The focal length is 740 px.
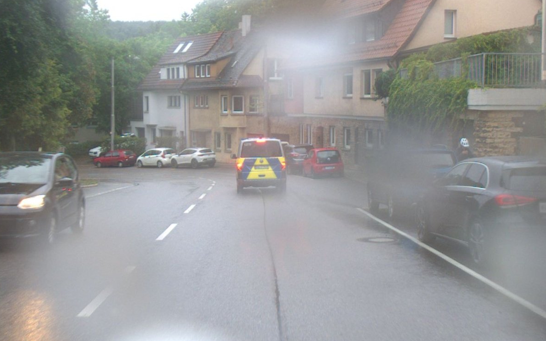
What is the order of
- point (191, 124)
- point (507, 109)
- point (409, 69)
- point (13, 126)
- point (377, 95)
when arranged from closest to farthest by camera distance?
1. point (507, 109)
2. point (13, 126)
3. point (409, 69)
4. point (377, 95)
5. point (191, 124)

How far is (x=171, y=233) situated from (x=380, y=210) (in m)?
6.84

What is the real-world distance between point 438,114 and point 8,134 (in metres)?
15.2

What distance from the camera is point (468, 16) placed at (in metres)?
38.0

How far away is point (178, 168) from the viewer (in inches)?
2292

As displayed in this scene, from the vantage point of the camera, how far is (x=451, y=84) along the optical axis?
23.6 m

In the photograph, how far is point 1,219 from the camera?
1136 centimetres

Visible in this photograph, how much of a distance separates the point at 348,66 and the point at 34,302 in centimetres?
3565

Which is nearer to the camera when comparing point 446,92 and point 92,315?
point 92,315

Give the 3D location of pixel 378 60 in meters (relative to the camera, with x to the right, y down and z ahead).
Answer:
(5.33, -5.35, 37.85)

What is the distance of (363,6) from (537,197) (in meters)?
34.4

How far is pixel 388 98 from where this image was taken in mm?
32715

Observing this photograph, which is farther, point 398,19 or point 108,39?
point 108,39

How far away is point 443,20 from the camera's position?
3755 centimetres

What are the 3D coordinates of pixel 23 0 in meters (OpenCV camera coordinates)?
(-6.19, -4.03, 18.11)

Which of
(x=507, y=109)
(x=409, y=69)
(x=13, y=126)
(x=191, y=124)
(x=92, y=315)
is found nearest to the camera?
(x=92, y=315)

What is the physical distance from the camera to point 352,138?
1717 inches

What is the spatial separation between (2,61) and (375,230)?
11.3 m

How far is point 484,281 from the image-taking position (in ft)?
30.2

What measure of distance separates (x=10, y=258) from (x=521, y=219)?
7.20 m

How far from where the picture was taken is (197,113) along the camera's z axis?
6344cm

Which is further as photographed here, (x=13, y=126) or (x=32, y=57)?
(x=13, y=126)

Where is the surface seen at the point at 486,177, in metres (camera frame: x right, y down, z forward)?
(2.93, 0.09, 10.42)
